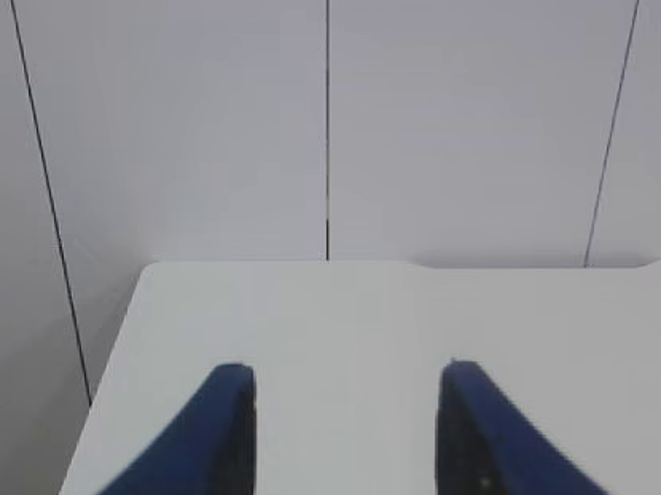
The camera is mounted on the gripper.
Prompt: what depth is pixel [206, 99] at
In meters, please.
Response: About 1.08 m.

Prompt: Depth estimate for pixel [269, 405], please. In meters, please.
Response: About 0.95 m.

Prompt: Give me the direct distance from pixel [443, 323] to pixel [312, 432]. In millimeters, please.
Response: About 274 mm.

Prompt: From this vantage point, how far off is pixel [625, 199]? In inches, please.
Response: About 46 in.

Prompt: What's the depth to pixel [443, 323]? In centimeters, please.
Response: About 109 cm.

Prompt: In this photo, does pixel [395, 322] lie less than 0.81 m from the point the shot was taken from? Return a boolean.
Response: False

